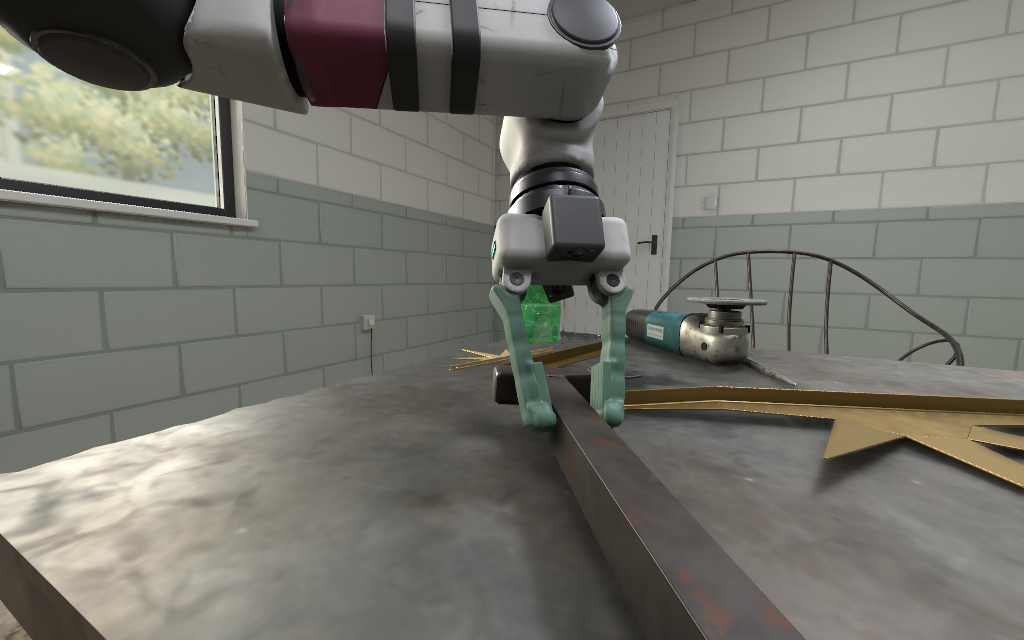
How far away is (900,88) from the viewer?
2.465 m

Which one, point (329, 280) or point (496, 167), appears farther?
point (496, 167)

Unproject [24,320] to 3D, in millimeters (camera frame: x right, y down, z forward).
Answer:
(-1556, 2, 1324)

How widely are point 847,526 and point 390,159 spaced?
285.0 centimetres

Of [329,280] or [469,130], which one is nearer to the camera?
[329,280]

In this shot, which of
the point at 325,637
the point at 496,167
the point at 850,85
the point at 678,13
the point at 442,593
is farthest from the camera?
the point at 496,167

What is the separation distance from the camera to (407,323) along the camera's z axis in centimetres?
289.5

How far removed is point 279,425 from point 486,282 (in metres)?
3.474

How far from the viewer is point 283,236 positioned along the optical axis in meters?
2.060

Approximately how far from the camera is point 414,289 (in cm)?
293.3

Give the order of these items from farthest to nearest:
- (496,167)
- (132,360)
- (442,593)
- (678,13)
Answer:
1. (496,167)
2. (678,13)
3. (132,360)
4. (442,593)

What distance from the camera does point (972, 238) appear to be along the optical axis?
2.378 metres

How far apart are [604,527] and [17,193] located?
77.02 inches

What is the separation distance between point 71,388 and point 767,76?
3953mm

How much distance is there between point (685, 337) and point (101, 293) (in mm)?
1932

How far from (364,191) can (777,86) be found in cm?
276.4

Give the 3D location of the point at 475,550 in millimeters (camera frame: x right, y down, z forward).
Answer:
(-17, 105, 188)

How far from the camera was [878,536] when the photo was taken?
20.4 cm

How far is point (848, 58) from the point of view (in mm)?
2565

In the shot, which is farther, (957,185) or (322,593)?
(957,185)

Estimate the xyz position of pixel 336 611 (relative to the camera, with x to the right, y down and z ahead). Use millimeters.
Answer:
(-65, 107, 153)

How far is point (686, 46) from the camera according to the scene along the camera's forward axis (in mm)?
2974

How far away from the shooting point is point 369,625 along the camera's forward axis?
0.147 metres
